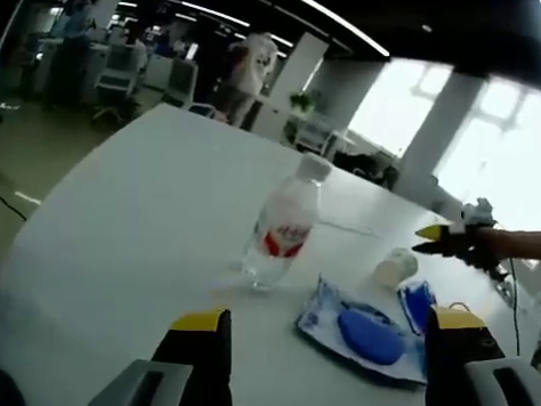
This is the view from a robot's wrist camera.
Query: Given the white table at <138, 225> and the smaller blue packet at <417, 305>, return the one closer to the camera. Format: JSON
Result: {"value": "white table"}
Query: is the white paper cup at <397, 268> nearer to camera compared to the blue-and-white packet at <361, 333>
Format: JSON
Result: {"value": false}
Query: Out of the surface at <170, 244> and the surface at <454, 62>, which one is the farther away? Format: JSON
Result: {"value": "surface at <454, 62>"}
Query: Measure how far the white table at <138, 225> and the blue-and-white packet at <361, 333> are from each other. In centimeters, please. Format: JSON
Result: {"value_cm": 33.2}
Query: What's the camera-distance offset of the surface at <345, 55> beyond the surface at <418, 79>? In centimeters, please. Format: JSON
Result: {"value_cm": 206.3}
Query: is the camera less than 20 centimetres away from the surface at <241, 256>
Format: JSON
Result: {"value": false}
